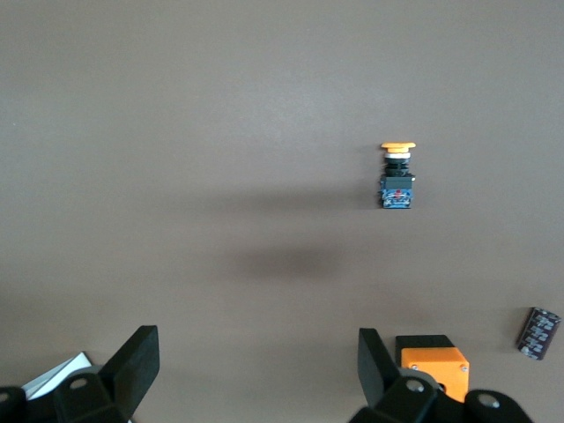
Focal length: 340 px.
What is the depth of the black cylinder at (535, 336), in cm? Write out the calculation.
Physical span: about 6.5 cm
Endpoints: (527, 355), (547, 310)
Apparent span = sqrt((547 - 527)^2 + (355 - 310)^2) = 49 px
Depth = focal length * physical span / apparent span = 340 * 6.5 / 49 = 45.1 cm
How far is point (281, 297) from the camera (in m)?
0.474
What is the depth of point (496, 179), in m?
0.430
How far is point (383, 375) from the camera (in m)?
0.114
